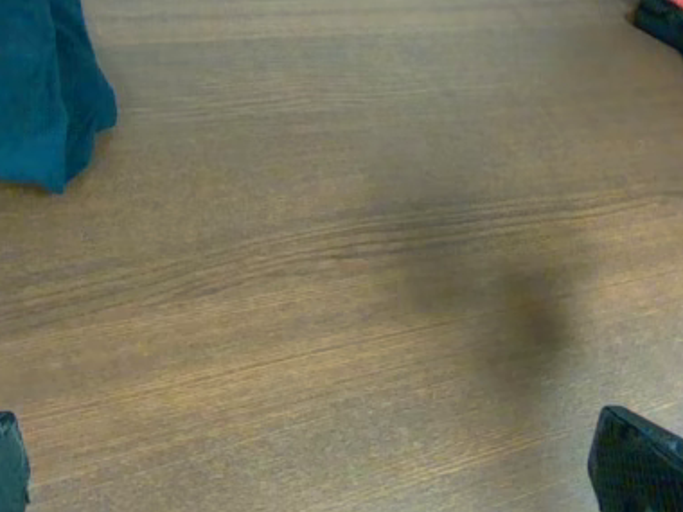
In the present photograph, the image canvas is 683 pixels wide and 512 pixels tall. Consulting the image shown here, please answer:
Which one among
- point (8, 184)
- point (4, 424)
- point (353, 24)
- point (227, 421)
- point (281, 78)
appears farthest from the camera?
point (353, 24)

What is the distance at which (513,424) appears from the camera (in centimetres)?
44.2

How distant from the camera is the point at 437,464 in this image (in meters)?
0.411

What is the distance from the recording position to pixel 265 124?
1.736ft

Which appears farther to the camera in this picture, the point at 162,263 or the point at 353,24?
the point at 353,24

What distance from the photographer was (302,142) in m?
0.529

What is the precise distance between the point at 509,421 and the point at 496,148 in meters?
0.280

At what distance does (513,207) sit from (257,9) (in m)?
0.336

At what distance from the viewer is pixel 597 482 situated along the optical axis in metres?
0.098

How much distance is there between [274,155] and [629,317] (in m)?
0.344

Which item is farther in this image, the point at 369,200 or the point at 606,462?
the point at 369,200

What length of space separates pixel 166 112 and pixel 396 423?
12.80 inches

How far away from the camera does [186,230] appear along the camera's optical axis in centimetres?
45.1

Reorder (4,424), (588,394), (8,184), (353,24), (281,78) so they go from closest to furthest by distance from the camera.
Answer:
(4,424), (8,184), (588,394), (281,78), (353,24)

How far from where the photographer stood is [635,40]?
2.545ft

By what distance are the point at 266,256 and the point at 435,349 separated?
0.149 meters

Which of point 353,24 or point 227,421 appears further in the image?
point 353,24

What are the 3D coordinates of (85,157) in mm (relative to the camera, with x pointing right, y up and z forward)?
(-201, 77, 444)

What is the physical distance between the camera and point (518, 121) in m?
0.626

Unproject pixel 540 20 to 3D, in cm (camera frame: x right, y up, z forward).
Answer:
(25.2, 30.0, 74.3)

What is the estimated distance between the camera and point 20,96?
1.333 ft

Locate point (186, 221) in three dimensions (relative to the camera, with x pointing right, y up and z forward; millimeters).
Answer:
(-123, 27, 456)

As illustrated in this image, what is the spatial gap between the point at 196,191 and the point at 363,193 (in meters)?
0.146
